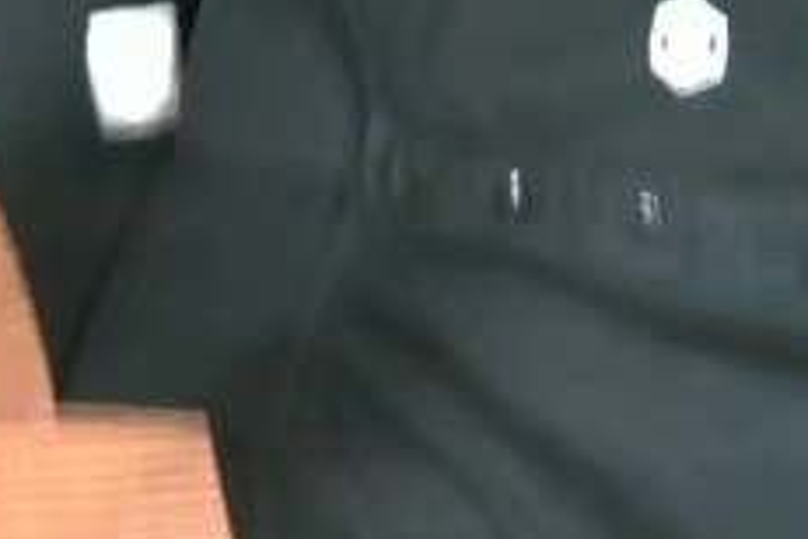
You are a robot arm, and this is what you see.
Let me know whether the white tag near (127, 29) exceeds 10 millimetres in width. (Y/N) Y.
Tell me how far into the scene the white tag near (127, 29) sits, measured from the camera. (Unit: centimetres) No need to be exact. Roughly 35 centimetres.
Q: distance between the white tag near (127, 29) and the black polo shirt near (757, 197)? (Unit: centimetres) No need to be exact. Best guess: 20 centimetres.
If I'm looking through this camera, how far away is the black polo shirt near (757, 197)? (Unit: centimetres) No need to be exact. Depth: 35 centimetres.
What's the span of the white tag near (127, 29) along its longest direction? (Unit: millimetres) It's about 40 millimetres long.
